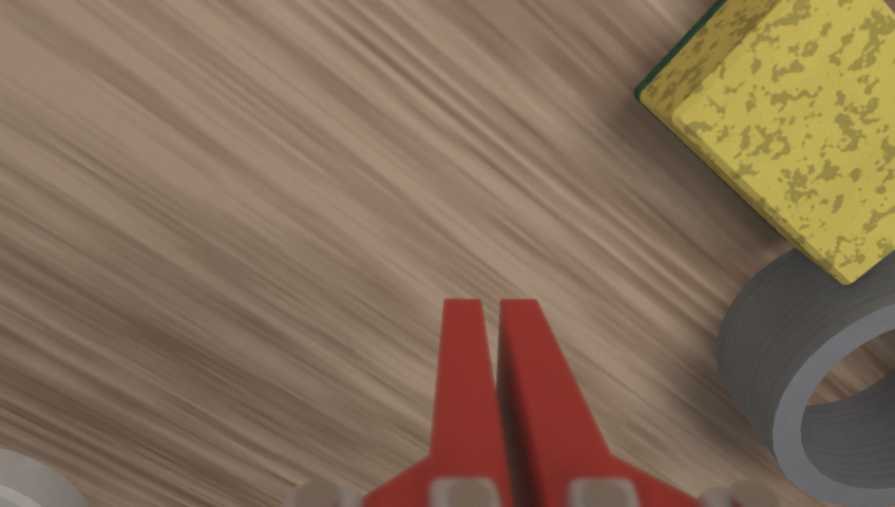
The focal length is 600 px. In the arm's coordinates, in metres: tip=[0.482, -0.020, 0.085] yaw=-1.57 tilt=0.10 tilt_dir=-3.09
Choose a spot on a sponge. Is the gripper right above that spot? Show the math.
Sponge: at (793, 118)
Going straight down, the gripper lands at: (464, 174)
Offset right in the image ≈ 0.092 m
Offset up in the image ≈ 0.030 m
Image right, in the arm's axes = (cos(yaw), sin(yaw)) = (cos(-1.57), sin(-1.57)) = (0.001, -1.000)
Image up, in the arm's axes = (-sin(yaw), cos(yaw)) = (1.000, 0.001)
Move = offset right × image right + offset up × image up = 0.092 × (0.001, -1.000) + 0.030 × (1.000, 0.001) = (0.030, -0.092) m
New position = tip + move = (0.482, -0.020) + (0.030, -0.092) = (0.512, -0.112) m
Distance to move = √(0.030² + (-0.092)²) = 0.097 m
Lined up (within 0.02 m)? 0.097 ≥ 0.02, so no
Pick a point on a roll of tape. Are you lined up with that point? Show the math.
Roll of tape: at (791, 358)
Going straight down, the gripper lands at: (464, 174)
Offset right in the image ≈ 0.112 m
Offset up in the image ≈ -0.052 m
Image right, in the arm's axes = (cos(yaw), sin(yaw)) = (cos(-1.57), sin(-1.57)) = (0.001, -1.000)
Image up, in the arm's axes = (-sin(yaw), cos(yaw)) = (1.000, 0.001)
Move = offset right × image right + offset up × image up = 0.112 × (0.001, -1.000) + (-0.052) × (1.000, 0.001) = (-0.052, -0.112) m
New position = tip + move = (0.482, -0.020) + (-0.052, -0.112) = (0.430, -0.132) m
Distance to move = √((-0.052)² + (-0.112)²) = 0.123 m
Lined up (within 0.02 m)? 0.123 ≥ 0.02, so no
